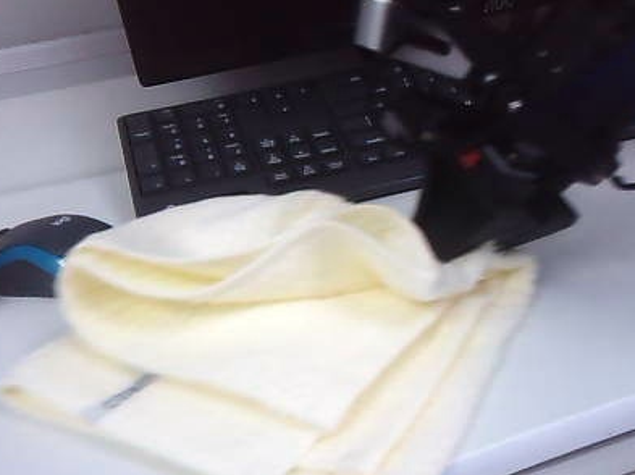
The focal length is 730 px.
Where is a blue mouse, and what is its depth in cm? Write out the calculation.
Pixel: (20, 264)
Edge pixels: (0, 295), (65, 215)
Size in pixels = √((65 − 0)² + (295 − 215)²) = 103 px
Real size ≈ 6.0 cm
Depth = focal length × real size ÷ size in pixels = 730 × 6.0 ÷ 103 = 42.5 cm
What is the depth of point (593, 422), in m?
0.296
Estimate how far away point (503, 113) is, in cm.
31.1
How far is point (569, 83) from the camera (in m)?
0.294
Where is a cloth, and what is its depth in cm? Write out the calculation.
Pixel: (264, 343)
Edge pixels: (64, 263), (472, 405)
Size in pixels = √((472 − 64)² + (405 − 263)²) = 432 px
Real size ≈ 18.6 cm
Depth = focal length × real size ÷ size in pixels = 730 × 18.6 ÷ 432 = 31.4 cm
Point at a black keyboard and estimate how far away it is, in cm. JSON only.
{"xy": [296, 134], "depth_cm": 52.7}
